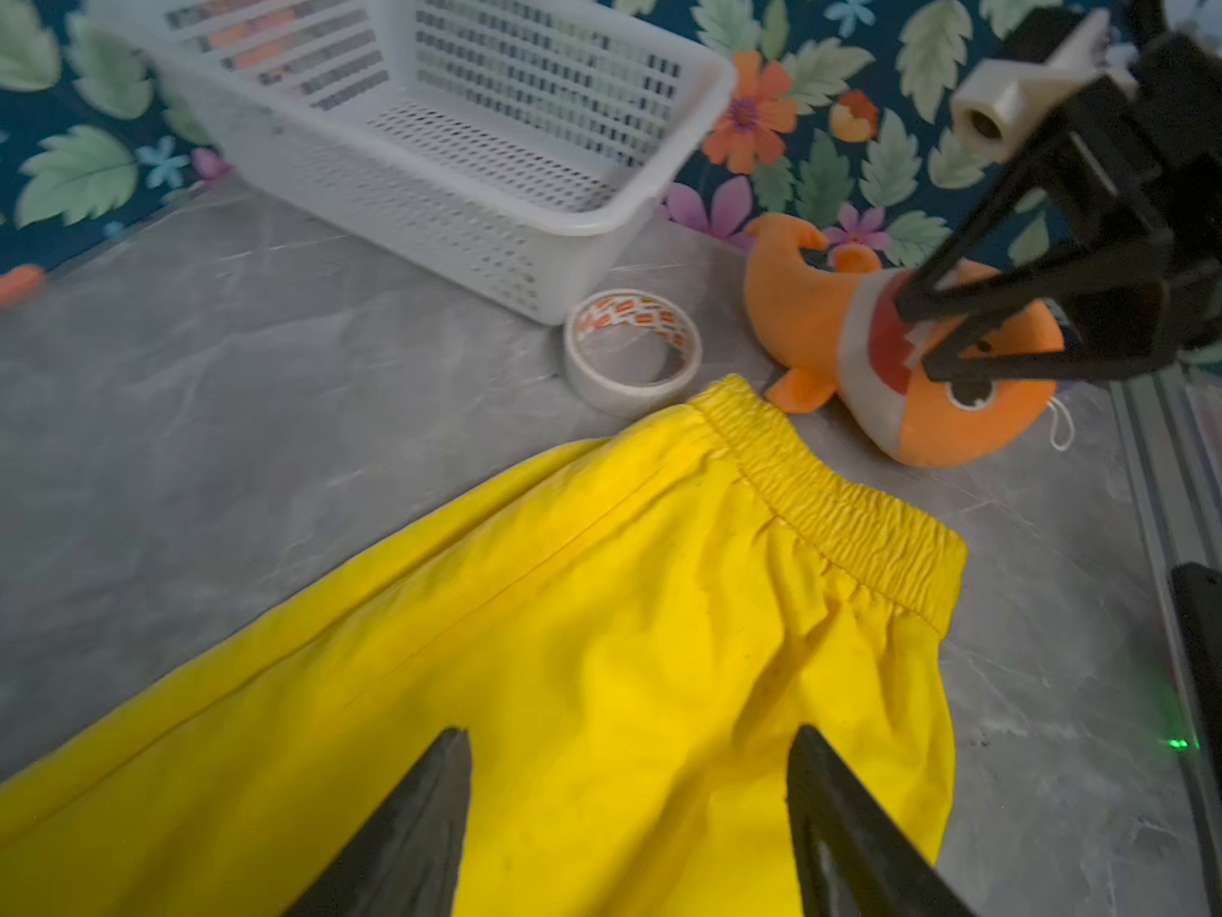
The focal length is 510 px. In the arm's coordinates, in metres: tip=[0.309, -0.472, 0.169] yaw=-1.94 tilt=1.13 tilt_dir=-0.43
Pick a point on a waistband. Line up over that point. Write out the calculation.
Waistband: at (873, 534)
Where the gripper would land: (584, 828)
Gap right in the image ≈ 0.141 m
Gap up in the image ≈ 0.113 m
Image right, in the arm's axes = (cos(yaw), sin(yaw)) = (cos(-1.94), sin(-1.94)) = (-0.361, -0.933)
Image up, in the arm's axes = (-sin(yaw), cos(yaw)) = (0.933, -0.361)
Move = gap right · image right + gap up · image up = 0.141 · (-0.361, -0.933) + 0.113 · (0.933, -0.361) = (0.055, -0.172) m
Target = tip + move = (0.309, -0.472) + (0.055, -0.172) = (0.364, -0.644) m
Length of the move = √(0.055² + (-0.172)²) = 0.181 m
Lined up before the move (within 0.02 m)? 0.181 ≥ 0.02, so no
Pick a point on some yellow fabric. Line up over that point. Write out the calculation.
Yellow fabric: at (669, 595)
Where the gripper would land: (584, 828)
Gap right in the image ≈ 0.034 m
Gap up in the image ≈ 0.083 m
Image right, in the arm's axes = (cos(yaw), sin(yaw)) = (cos(-1.94), sin(-1.94)) = (-0.361, -0.933)
Image up, in the arm's axes = (-sin(yaw), cos(yaw)) = (0.933, -0.361)
Move = gap right · image right + gap up · image up = 0.034 · (-0.361, -0.933) + 0.083 · (0.933, -0.361) = (0.065, -0.062) m
Target = tip + move = (0.309, -0.472) + (0.065, -0.062) = (0.374, -0.534) m
Length of the move = √(0.065² + (-0.062)²) = 0.090 m
Lined up before the move (within 0.02 m)? 0.090 ≥ 0.02, so no
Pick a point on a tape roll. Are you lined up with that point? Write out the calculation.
Tape roll: at (618, 307)
Where the gripper would land: (584, 828)
Gap right in the image ≈ 0.010 m
Gap up in the image ≈ 0.286 m
Image right, in the arm's axes = (cos(yaw), sin(yaw)) = (cos(-1.94), sin(-1.94)) = (-0.361, -0.933)
Image up, in the arm's axes = (-sin(yaw), cos(yaw)) = (0.933, -0.361)
Move = gap right · image right + gap up · image up = 0.010 · (-0.361, -0.933) + 0.286 · (0.933, -0.361) = (0.263, -0.113) m
Target = tip + move = (0.309, -0.472) + (0.263, -0.113) = (0.572, -0.585) m
Length of the move = √(0.263² + (-0.113)²) = 0.286 m
Lined up (within 0.02 m)? 0.286 ≥ 0.02, so no
